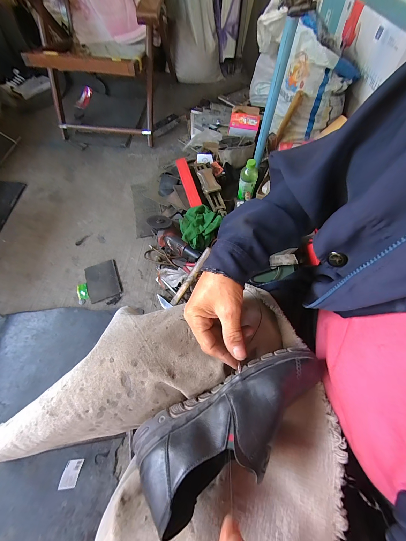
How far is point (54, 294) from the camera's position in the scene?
736 millimetres

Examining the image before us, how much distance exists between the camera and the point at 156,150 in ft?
3.433

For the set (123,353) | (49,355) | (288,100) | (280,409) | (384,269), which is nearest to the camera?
(384,269)

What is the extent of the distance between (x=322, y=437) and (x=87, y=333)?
662 mm

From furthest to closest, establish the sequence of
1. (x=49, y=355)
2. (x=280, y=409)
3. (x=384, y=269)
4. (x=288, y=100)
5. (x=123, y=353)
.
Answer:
1. (x=288, y=100)
2. (x=49, y=355)
3. (x=123, y=353)
4. (x=280, y=409)
5. (x=384, y=269)

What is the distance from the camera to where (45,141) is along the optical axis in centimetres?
98.6

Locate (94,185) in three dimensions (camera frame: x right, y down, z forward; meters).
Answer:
(-0.478, -0.374, 0.953)

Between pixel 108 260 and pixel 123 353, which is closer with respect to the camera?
pixel 123 353

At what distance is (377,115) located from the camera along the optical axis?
0.688 ft

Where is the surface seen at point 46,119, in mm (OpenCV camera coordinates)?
(-742, -718, 1028)

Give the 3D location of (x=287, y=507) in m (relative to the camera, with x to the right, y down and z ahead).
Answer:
(0.091, 0.253, 0.232)

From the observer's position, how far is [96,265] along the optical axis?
79.3cm

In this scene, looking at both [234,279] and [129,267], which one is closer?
[234,279]

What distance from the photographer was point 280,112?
2.611ft

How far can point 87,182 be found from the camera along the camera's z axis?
95.6 cm

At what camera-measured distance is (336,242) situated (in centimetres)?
23.9

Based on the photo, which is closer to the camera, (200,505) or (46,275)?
(200,505)

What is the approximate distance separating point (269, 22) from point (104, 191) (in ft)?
2.654

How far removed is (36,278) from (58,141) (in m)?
0.661

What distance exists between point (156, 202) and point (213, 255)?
729 millimetres

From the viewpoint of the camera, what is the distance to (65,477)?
0.505 m

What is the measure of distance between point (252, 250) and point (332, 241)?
0.092 m

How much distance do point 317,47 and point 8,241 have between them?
3.771ft
